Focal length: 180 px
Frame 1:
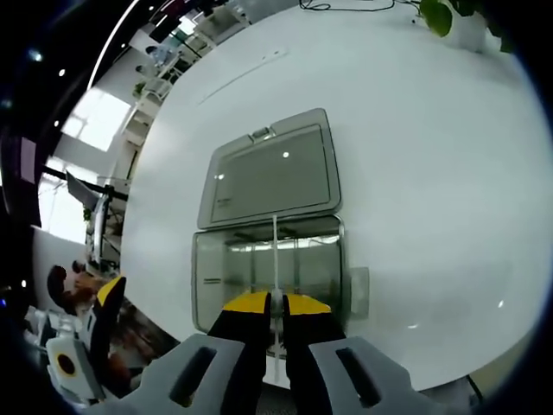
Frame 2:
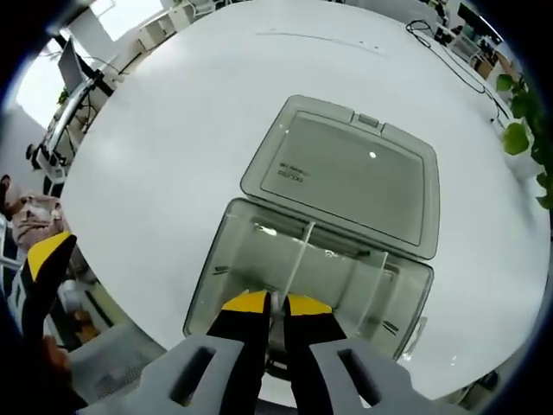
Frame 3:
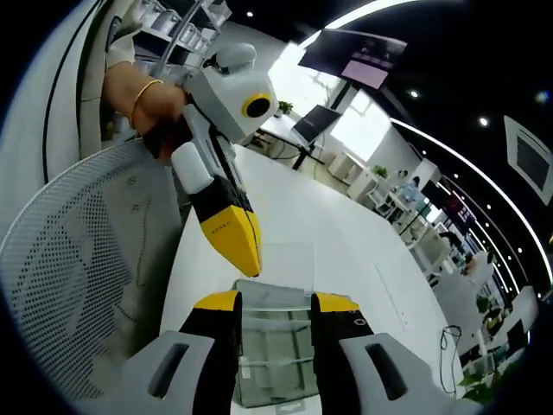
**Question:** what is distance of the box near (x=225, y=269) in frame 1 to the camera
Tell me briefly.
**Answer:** About 21.7cm.

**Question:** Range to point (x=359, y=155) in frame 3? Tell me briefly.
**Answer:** Close to 492.7cm.

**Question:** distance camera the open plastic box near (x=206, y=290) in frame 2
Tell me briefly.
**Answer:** The open plastic box near (x=206, y=290) in frame 2 sits about 11.7cm away.

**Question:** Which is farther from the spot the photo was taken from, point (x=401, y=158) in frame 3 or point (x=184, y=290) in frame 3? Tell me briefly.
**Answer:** Farther: point (x=401, y=158) in frame 3

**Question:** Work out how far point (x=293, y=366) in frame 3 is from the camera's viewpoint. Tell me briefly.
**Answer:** About 18.7cm.

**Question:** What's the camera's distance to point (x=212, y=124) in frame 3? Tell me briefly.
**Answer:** It's roughly 13.9cm from the lens.

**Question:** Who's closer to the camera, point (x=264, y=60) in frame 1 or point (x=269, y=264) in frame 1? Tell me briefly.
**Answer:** That would be point (x=269, y=264) in frame 1.

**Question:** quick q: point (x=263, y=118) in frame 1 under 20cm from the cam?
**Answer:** no

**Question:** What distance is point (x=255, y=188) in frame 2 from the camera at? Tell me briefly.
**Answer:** It's about 13.1cm away.

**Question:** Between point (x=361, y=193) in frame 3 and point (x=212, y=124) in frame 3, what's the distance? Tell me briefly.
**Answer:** Around 393.0cm, point to point.

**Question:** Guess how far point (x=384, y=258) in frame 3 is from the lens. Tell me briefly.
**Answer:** About 62.5cm.

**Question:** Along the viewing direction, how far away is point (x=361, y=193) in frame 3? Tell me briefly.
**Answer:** The camera is 358.9cm from point (x=361, y=193) in frame 3.

